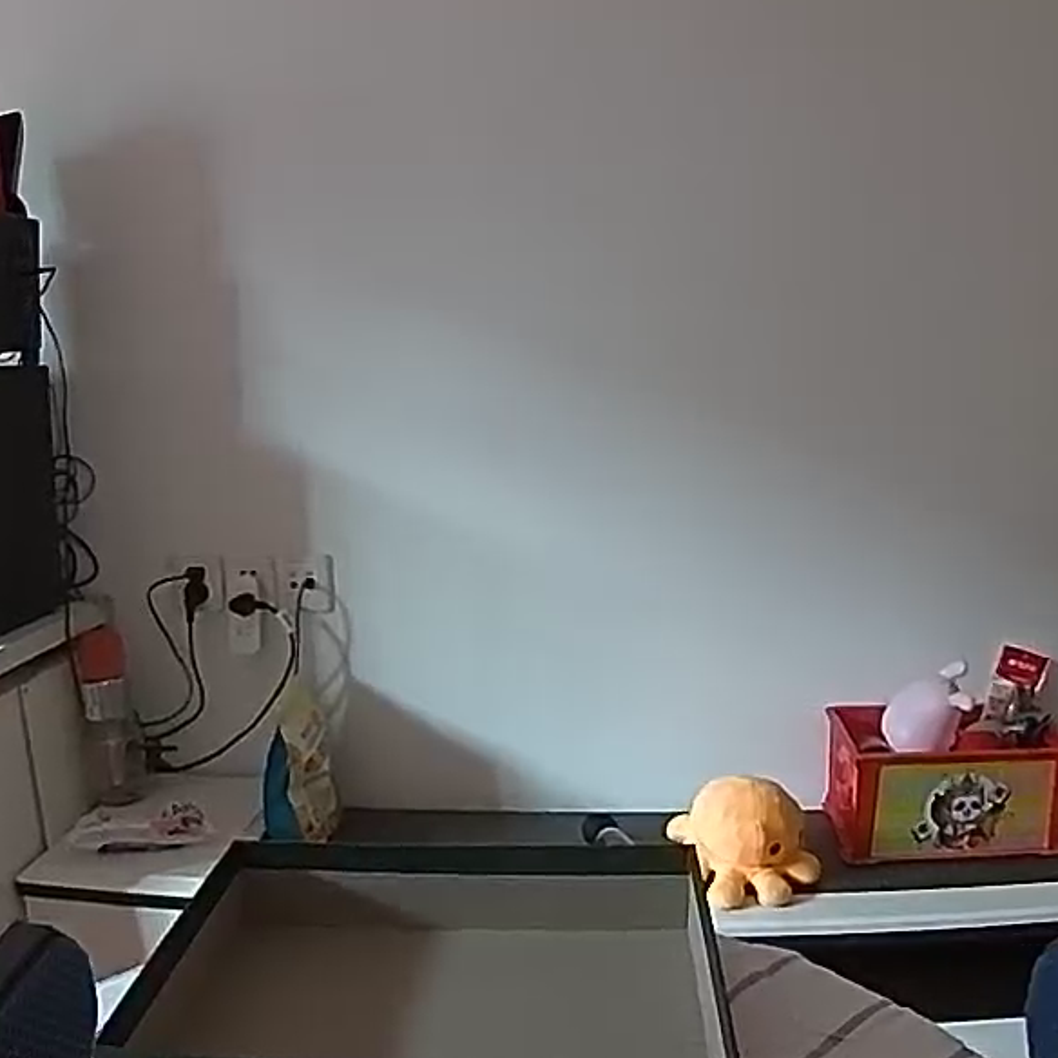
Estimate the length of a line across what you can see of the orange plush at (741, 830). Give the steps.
Real span ≈ 17.6 cm
Opposite edges: (710, 783), (787, 901)
Span in pixels = √((787 - 710)² + (901 - 783)²) = 141 px
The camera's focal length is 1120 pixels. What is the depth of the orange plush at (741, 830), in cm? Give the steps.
Depth = focal length · real span / span in pixels = 1120 · 17.6 / 141 = 139.8 cm
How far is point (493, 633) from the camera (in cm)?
158.8
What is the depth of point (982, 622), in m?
1.55
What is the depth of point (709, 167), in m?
1.46
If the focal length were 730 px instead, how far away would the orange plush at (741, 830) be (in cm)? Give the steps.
Depth = focal length · real span / span in pixels = 730 · 17.6 / 141 = 91.1 cm
